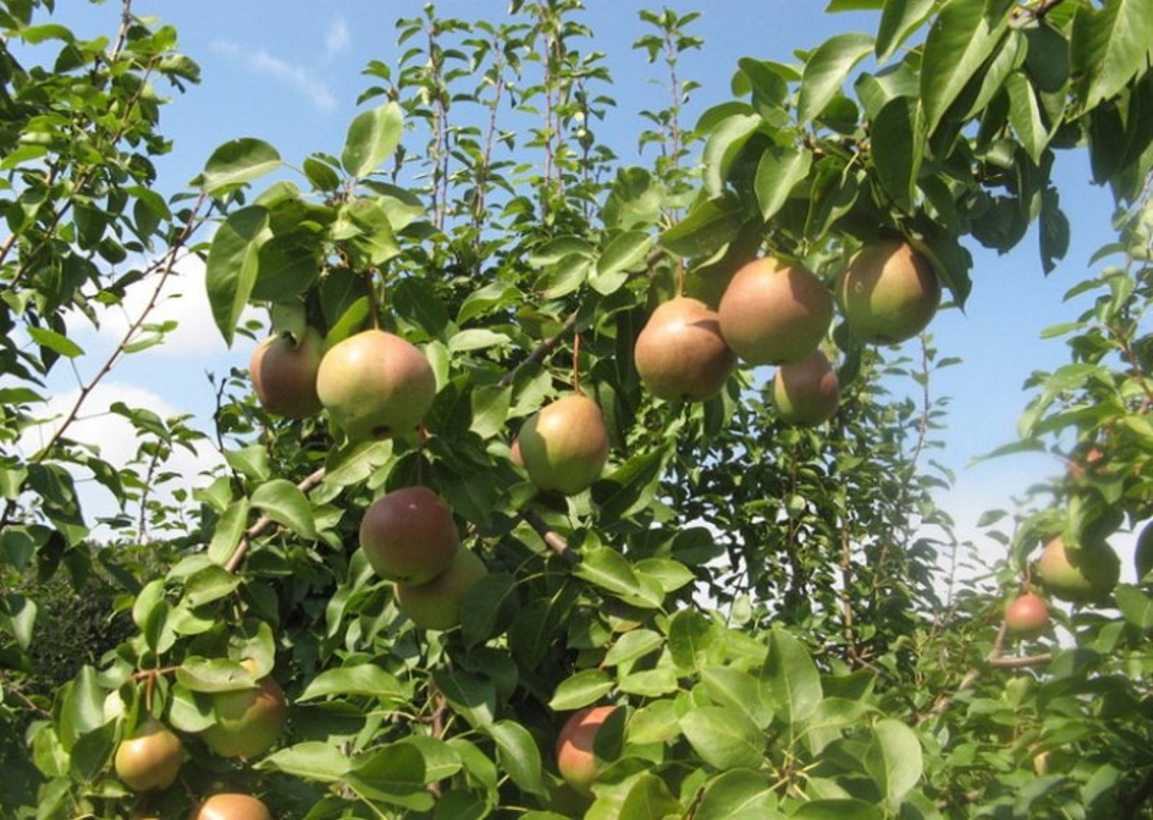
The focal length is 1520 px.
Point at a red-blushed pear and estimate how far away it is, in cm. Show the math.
Position in the image: (375, 385)
Endpoints: (317, 375), (435, 395)
Apparent size = √((435 - 317)² + (395 - 375)²) = 120 px
True size ≈ 7.1 cm
Distance from the camera = focal length × true size / apparent size = 1520 × 7.1 / 120 = 89.9 cm
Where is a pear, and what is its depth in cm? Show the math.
Position in the image: (774, 313)
Endpoints: (719, 317), (832, 307)
Apparent size = √((832 - 719)² + (317 - 307)²) = 113 px
True size ≈ 6.7 cm
Distance from the camera = focal length × true size / apparent size = 1520 × 6.7 / 113 = 90.1 cm
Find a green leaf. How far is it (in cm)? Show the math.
Position in the image: (234, 265)
Endpoints: (221, 335), (248, 206)
Apparent size = √((248 - 221)² + (335 - 206)²) = 132 px
True size ≈ 7.7 cm
Distance from the camera = focal length × true size / apparent size = 1520 × 7.7 / 132 = 88.7 cm
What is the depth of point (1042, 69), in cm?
79.3
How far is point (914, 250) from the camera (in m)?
0.887
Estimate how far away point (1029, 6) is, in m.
0.797
